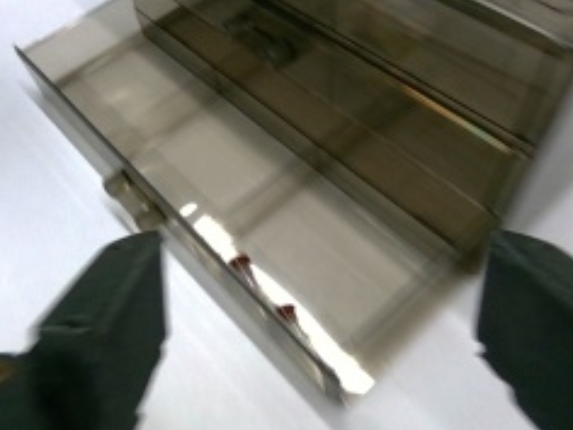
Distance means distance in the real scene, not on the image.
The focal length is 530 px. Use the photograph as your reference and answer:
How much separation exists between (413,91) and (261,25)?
0.077 meters

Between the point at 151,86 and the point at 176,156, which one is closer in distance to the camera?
the point at 176,156

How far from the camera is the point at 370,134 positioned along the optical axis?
199mm

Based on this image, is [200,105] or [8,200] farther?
[200,105]

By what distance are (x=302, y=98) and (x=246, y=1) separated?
0.044m

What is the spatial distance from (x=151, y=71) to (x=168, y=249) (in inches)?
4.60

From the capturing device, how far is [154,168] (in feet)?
0.813

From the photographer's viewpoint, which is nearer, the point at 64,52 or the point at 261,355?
the point at 261,355

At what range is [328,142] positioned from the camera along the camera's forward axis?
0.221 metres

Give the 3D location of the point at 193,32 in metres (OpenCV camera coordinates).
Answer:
(-0.046, -0.089, 0.259)

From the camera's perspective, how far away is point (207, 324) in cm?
20.1

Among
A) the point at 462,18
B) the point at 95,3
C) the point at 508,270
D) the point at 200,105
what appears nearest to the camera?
the point at 508,270

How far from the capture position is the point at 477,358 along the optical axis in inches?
7.33

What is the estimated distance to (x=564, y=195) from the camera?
0.224 meters

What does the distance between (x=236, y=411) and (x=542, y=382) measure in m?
0.123

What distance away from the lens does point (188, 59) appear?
0.280 m

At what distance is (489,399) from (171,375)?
11.1 cm

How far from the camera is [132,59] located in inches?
11.71

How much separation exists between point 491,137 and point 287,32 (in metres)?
0.089

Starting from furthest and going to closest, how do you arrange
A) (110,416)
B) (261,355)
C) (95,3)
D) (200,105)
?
1. (95,3)
2. (200,105)
3. (261,355)
4. (110,416)

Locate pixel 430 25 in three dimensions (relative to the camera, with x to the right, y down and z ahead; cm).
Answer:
(4.0, -5.3, 14.9)

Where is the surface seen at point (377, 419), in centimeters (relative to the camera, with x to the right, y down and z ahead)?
(3.1, 6.9, 17.6)

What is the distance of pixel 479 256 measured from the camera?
193 millimetres
